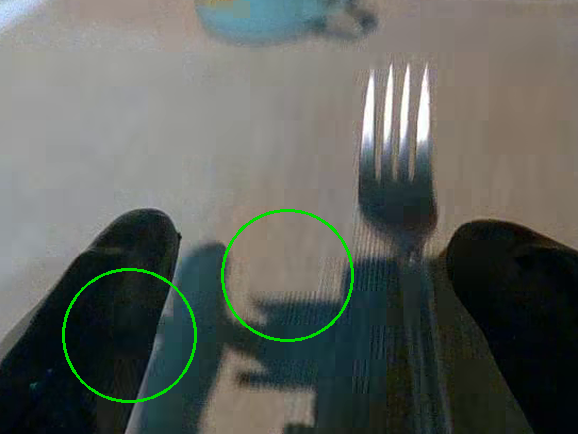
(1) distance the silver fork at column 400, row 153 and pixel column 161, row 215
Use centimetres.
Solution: 9.5 centimeters
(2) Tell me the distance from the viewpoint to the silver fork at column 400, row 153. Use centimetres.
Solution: 15.7 centimeters
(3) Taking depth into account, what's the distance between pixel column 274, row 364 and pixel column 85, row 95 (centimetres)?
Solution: 15.8 centimeters
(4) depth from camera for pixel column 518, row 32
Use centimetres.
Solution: 22.9 centimeters
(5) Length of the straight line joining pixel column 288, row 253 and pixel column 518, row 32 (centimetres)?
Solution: 19.5 centimeters
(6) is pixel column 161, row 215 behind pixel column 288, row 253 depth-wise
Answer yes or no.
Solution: No
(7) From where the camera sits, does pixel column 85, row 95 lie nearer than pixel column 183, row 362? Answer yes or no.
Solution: No
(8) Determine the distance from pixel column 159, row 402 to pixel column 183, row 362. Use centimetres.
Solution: 1.0 centimeters
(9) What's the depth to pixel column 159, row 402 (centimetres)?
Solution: 9.9 centimeters
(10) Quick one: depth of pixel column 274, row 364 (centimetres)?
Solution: 10.6 centimeters
